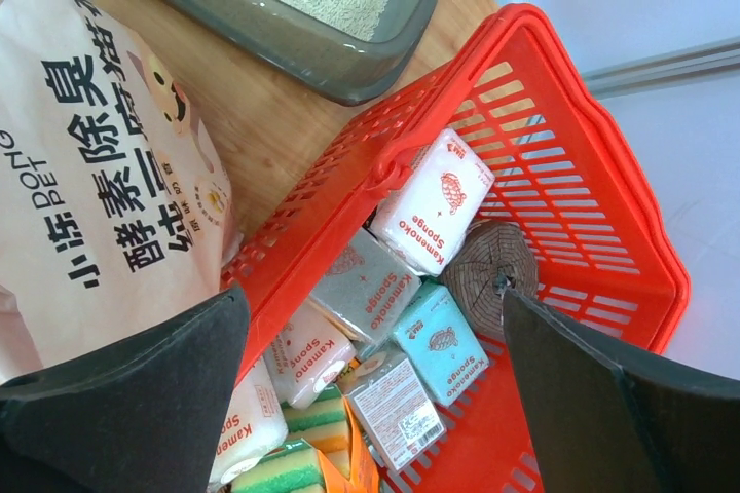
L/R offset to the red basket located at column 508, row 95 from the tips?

right: 10.2 centimeters

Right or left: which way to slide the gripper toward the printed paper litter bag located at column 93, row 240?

left

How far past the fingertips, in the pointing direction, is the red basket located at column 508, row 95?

roughly 21.2 centimeters

